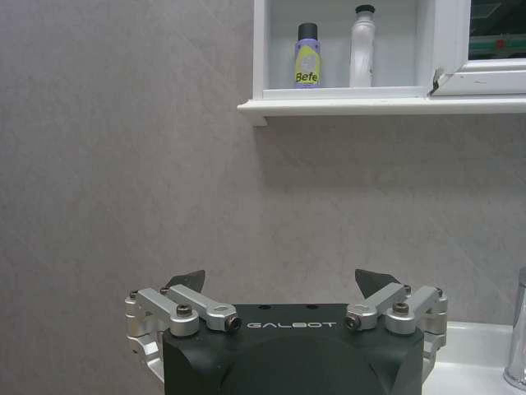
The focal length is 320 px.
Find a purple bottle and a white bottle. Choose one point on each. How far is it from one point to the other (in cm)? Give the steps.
Purple bottle: at (307, 70), depth ≈ 54.6 cm
White bottle: at (362, 41), depth ≈ 53.5 cm
Gap in the image plane ≈ 10.1 cm
Depth gap = 54.6 − 53.5 = 1.1 cm
Straight-line distance = √(gap in the image plane² + depth gap²) = √(10.1² + 1.1²) = 10.2 cm
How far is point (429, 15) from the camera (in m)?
0.502
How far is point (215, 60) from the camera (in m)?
0.639
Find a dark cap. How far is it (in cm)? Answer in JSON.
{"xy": [307, 30], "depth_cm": 54.9}
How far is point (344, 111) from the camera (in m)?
0.505
